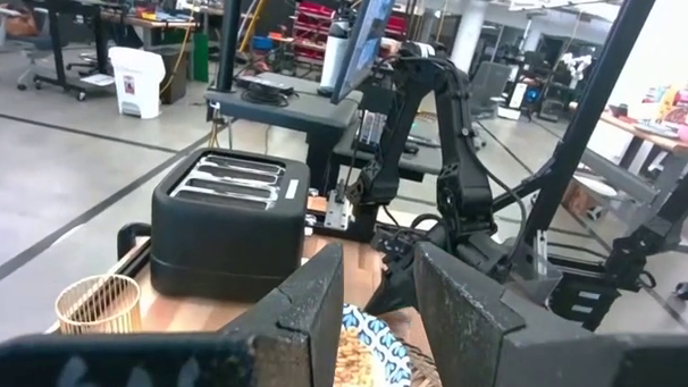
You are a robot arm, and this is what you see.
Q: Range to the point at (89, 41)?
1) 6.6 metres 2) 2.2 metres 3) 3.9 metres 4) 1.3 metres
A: 3
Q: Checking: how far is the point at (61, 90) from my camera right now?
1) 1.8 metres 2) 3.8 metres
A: 2
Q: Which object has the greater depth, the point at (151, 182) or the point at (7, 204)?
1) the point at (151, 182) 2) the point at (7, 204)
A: 1
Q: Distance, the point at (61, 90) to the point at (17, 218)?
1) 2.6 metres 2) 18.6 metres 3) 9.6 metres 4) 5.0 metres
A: 1
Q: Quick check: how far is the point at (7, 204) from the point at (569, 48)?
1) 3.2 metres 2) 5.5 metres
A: 2
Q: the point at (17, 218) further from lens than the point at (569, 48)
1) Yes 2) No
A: 2
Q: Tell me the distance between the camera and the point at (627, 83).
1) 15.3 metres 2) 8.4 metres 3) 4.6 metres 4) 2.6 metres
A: 4
